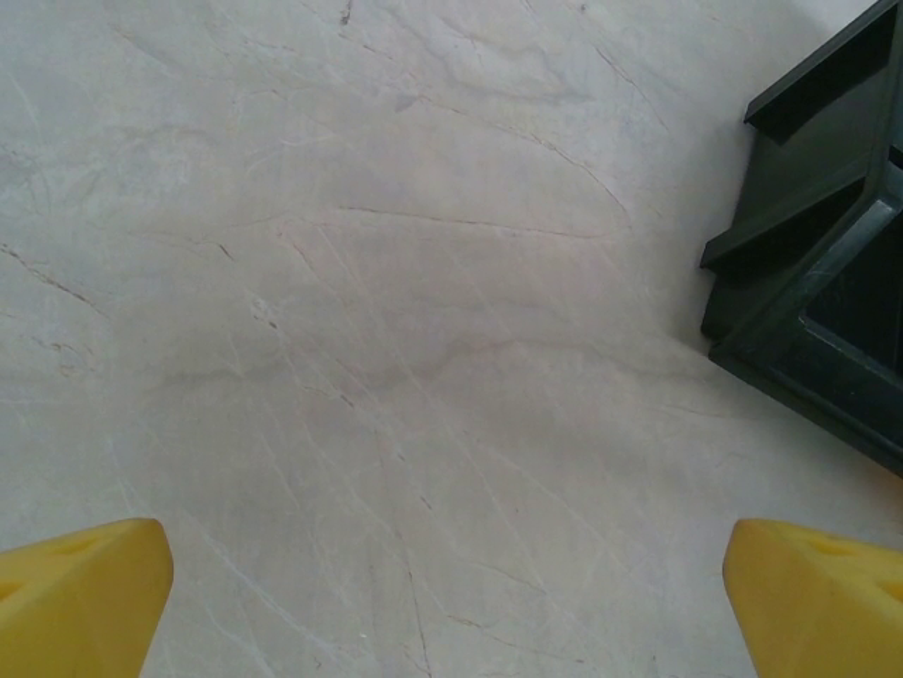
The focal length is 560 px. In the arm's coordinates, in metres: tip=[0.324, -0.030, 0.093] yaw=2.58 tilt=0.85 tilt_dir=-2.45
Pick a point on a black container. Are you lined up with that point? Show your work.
Black container: pixel (823, 349)
Going straight down, the gripper lands at: (358, 545)
Gap right in the image ≈ 0.137 m
Gap up in the image ≈ 0.058 m
Image right, in the arm's axes = (cos(yaw), sin(yaw)) = (cos(2.58), sin(2.58)) = (-0.846, 0.533)
Image up, in the arm's axes = (-sin(yaw), cos(yaw)) = (-0.533, -0.846)
Move = gap right × image right + gap up × image up = 0.137 × (-0.846, 0.533) + 0.058 × (-0.533, -0.846) = (-0.147, 0.024) m
New position = tip + move = (0.324, -0.030) + (-0.147, 0.024) = (0.177, -0.006) m
Distance to move = √((-0.147)² + 0.024²) = 0.149 m
Lined up (within 0.02 m)? 0.149 ≥ 0.02, so no
